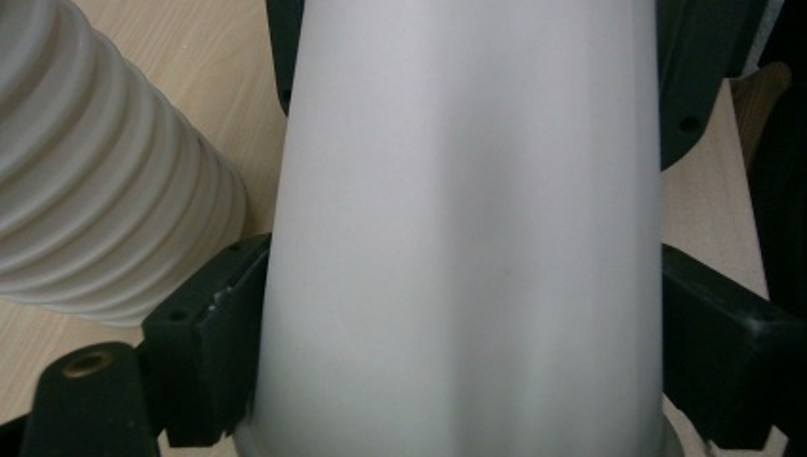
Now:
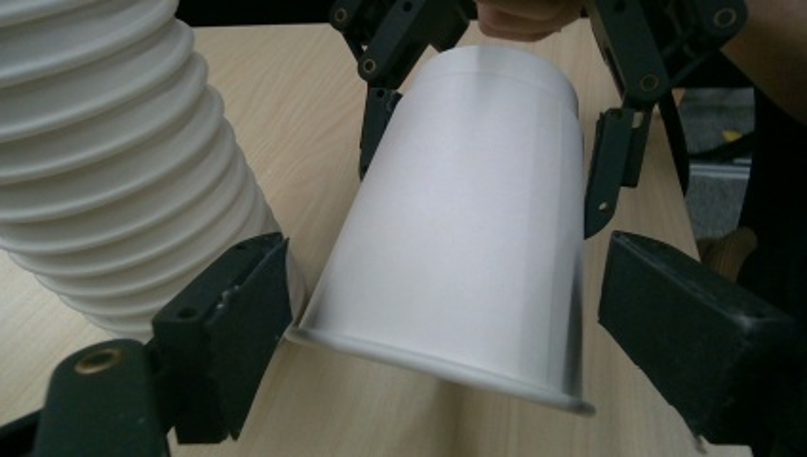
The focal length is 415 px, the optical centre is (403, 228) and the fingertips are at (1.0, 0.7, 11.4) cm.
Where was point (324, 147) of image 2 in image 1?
[250, 5]
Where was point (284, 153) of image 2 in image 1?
[200, 19]
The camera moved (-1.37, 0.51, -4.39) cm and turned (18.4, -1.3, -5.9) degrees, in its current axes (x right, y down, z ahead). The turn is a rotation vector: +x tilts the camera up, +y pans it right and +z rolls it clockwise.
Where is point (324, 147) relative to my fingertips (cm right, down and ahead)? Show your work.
Match in image 1: (250, 5)
Lens distortion: small
Without the rotation = (250, 5) rotated by (-18.4, 1.3, 5.9) degrees = (291, 145)
Shift in x = 291 - 324 = -33 px
Pixels from centre = 291 - 403 = -112 px
Depth = (focal length * move right - pixels from centre * move ahead) / shift = (415 * (-1.37) - (-112) * (-4.39)) / (-33) = (-568.55 - 491.68) / (-33) = -1060.23 / (-33) = 32.1 cm
Right of the camera = (x - centre x) * depth / focal length = (324 - 403) * 32.1 / 415 = -6.1 cm
Down from the camera = (y - centre y) * depth / focal length = (147 - 228) * 32.1 / 415 = -6.3 cm
Offset = (right, down, depth) - fingertips = (-6.1, -6.3, 32.1) - (1.0, 0.7, 11.4) = (-7.1, -7.0, 20.7) cm
Between the fingers? no
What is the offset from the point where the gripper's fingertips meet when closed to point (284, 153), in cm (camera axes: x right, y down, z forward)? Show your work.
Match in image 1: (200, 19)
Lens distortion: small
Without the rotation = (200, 19) rotated by (-18.4, 1.3, 5.9) degrees = (245, 152)
Shift in x = 245 - 284 = -39 px
Pixels from centre = 245 - 403 = -158 px
Depth = (focal length * move right - pixels from centre * move ahead) / shift = (415 * (-1.37) - (-158) * (-4.39)) / (-39) = (-568.55 - 693.62) / (-39) = -1262.17 / (-39) = 32.4 cm
Right of the camera = (x - centre x) * depth / focal length = (284 - 403) * 32.4 / 415 = -9.3 cm
Down from the camera = (y - centre y) * depth / focal length = (153 - 228) * 32.4 / 415 = -5.9 cm
Offset = (right, down, depth) - fingertips = (-9.3, -5.9, 32.4) - (1.0, 0.7, 11.4) = (-10.3, -6.6, 21.0) cm
Between the fingers? no
